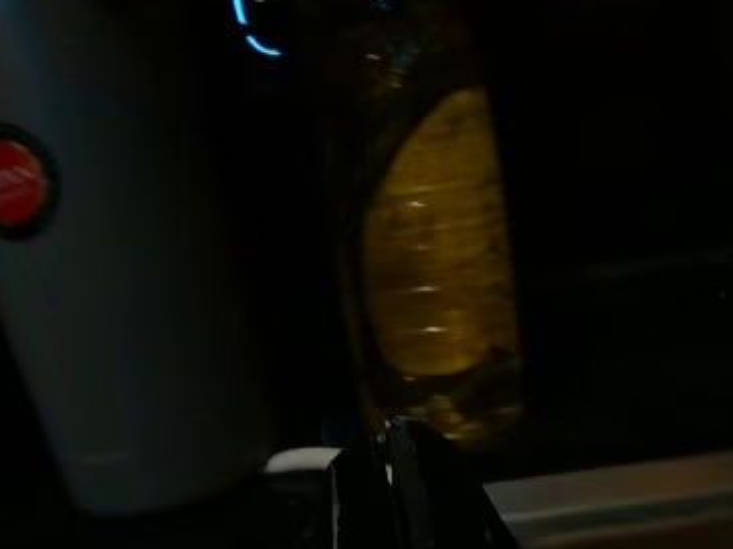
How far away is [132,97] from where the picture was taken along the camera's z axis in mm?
333

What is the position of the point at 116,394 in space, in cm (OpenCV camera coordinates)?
(-10.9, 5.2, 35.0)

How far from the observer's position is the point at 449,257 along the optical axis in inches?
15.59

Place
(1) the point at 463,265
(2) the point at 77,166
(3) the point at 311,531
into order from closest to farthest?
(3) the point at 311,531 → (2) the point at 77,166 → (1) the point at 463,265

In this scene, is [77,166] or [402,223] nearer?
[77,166]

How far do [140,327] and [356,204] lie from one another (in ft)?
0.40

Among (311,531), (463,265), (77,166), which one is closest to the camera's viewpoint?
(311,531)

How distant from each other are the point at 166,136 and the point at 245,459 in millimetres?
151

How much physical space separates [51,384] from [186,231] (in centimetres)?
9.2

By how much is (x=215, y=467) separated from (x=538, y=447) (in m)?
0.15

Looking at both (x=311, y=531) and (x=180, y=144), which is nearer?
(x=311, y=531)

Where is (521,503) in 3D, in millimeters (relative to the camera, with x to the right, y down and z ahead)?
(70, 103, 367)

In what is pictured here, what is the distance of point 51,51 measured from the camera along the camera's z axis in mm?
318

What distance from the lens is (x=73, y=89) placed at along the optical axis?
1.058ft

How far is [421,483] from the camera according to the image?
0.284 feet

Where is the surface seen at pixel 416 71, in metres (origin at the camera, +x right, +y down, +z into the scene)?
(0.022, -0.091, 0.373)

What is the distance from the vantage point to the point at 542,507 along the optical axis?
364 mm

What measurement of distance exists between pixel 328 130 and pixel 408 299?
90 millimetres

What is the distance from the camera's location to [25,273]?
0.34m

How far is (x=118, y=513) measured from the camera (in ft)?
1.19

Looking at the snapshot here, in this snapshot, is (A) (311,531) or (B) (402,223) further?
(B) (402,223)

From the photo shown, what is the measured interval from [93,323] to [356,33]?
171mm

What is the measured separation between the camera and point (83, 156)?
327 mm
